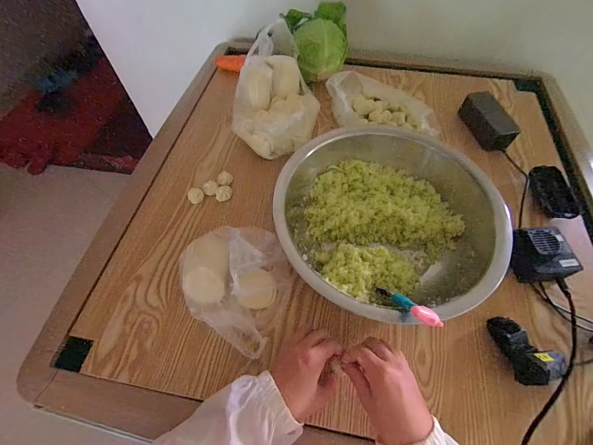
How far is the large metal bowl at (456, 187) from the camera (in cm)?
46.8
